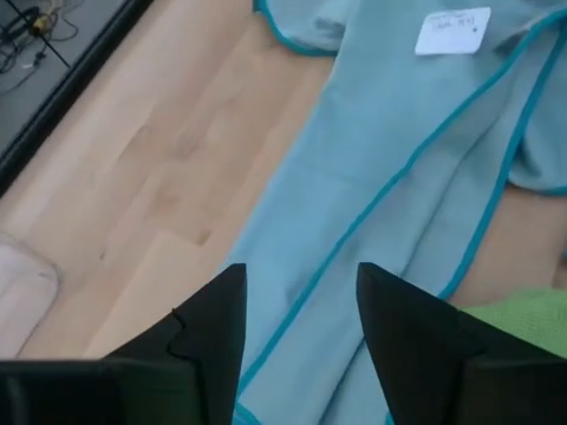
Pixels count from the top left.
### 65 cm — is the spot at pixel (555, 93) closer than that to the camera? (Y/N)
Y.

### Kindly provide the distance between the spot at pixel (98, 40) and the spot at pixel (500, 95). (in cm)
About 43.2 cm.

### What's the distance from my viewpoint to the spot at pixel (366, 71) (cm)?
About 34.5 cm.

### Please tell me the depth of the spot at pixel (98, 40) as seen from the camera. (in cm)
About 44.9 cm.

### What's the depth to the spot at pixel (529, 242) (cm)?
About 25.8 cm.

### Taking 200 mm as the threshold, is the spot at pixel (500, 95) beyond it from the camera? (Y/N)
Y.

